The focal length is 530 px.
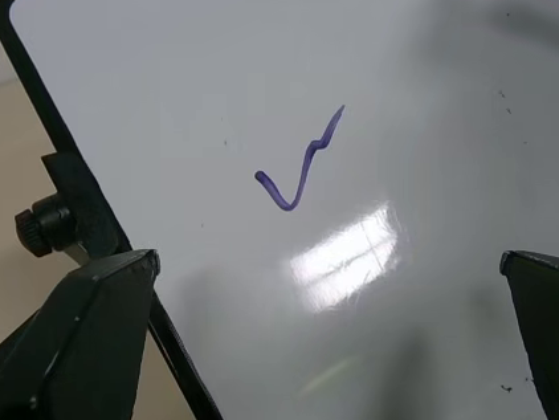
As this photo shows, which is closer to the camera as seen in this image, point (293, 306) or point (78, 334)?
point (78, 334)

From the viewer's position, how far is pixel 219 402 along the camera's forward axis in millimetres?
117

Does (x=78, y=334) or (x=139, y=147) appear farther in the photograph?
(x=139, y=147)

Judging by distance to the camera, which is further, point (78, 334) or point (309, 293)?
point (309, 293)

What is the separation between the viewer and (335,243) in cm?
13.6

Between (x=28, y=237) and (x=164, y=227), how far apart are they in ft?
0.103

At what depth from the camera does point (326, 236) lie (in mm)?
136

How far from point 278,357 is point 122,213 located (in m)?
0.052

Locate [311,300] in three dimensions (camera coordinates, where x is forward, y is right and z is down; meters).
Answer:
(0.129, 0.008, 0.022)

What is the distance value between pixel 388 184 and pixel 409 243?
1.8cm

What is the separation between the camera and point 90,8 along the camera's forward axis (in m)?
0.155

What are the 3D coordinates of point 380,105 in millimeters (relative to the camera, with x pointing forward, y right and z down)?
(154, 30, -31)

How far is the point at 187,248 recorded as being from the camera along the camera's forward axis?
0.130 meters

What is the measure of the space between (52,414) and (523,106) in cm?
15.1

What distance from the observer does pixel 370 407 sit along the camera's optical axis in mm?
120

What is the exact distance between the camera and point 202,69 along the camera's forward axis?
151 mm

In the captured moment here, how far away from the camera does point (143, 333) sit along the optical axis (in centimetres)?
10.1

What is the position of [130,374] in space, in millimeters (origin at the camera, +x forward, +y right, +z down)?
(88, -25, 28)

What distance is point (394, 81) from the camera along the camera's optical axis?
158mm

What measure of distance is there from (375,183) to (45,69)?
96 millimetres

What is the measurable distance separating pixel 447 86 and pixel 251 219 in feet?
0.244
